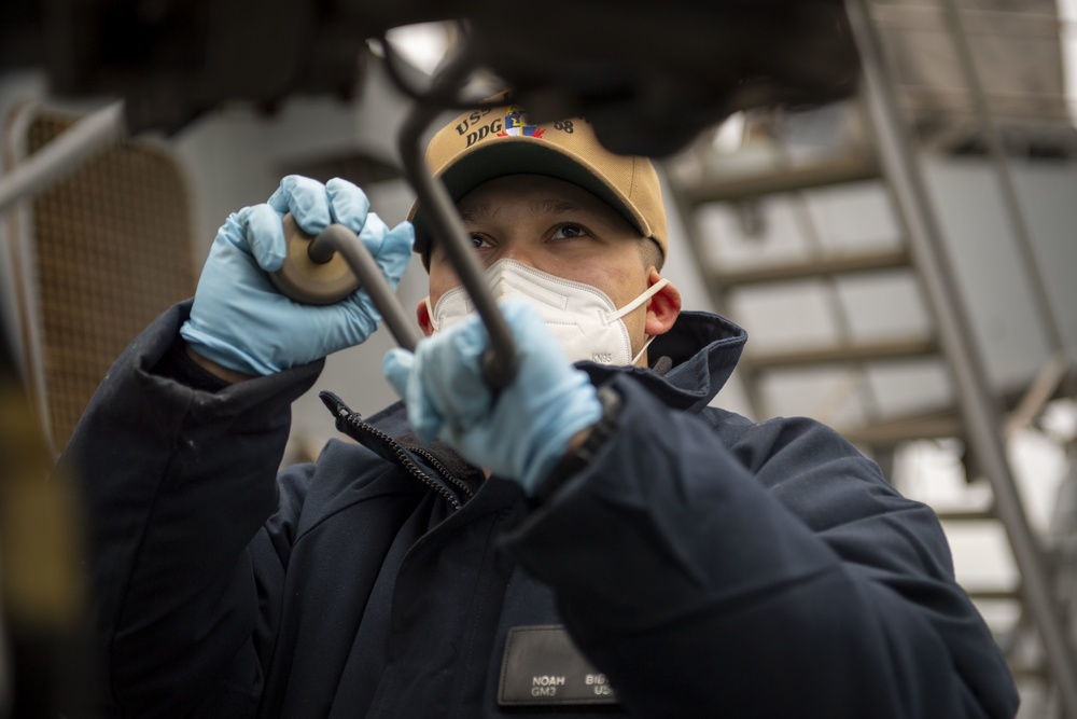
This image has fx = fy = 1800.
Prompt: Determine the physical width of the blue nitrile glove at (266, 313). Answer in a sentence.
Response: My estimate is 0.11 metres.

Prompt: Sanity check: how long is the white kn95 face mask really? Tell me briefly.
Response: Best guess, 0.17 metres.

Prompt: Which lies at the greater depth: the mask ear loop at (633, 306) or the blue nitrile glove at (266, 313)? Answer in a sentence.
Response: It would be the mask ear loop.

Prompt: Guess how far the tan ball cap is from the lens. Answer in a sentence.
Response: That's 1.35 metres.

